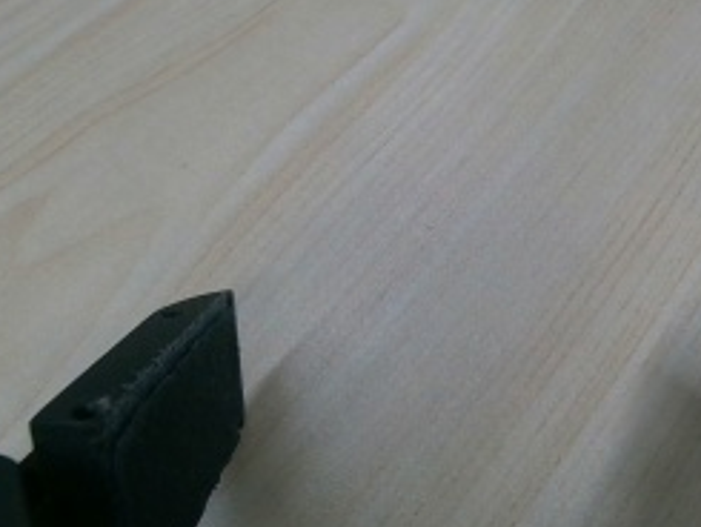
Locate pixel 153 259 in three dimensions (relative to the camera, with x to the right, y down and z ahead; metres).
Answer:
(-0.037, -0.001, 0.124)

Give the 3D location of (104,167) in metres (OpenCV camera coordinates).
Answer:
(-0.050, -0.020, 0.137)

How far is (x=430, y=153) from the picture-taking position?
0.127m

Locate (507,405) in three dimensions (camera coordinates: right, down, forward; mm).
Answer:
(26, 24, 101)

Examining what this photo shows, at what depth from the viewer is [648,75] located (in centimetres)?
13.0

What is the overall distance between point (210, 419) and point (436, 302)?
0.154 ft

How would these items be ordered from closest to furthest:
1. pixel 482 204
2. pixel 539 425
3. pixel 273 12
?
1. pixel 539 425
2. pixel 482 204
3. pixel 273 12

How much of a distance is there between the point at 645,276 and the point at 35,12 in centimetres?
15.4

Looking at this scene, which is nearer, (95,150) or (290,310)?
(290,310)

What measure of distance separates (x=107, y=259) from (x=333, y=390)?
52 millimetres

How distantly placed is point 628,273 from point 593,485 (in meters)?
0.039

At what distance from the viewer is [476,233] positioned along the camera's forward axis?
117 mm

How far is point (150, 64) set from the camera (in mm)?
150

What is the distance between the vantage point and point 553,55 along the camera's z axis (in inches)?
5.34

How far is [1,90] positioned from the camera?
0.152 metres

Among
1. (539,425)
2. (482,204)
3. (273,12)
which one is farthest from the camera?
(273,12)

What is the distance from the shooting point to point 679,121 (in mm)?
123

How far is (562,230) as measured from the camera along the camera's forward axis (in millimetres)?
115

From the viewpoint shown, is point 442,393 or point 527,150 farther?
point 527,150

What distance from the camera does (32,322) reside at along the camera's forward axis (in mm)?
121

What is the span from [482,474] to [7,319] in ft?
0.297

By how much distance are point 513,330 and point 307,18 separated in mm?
90

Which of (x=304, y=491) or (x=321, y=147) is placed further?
(x=321, y=147)
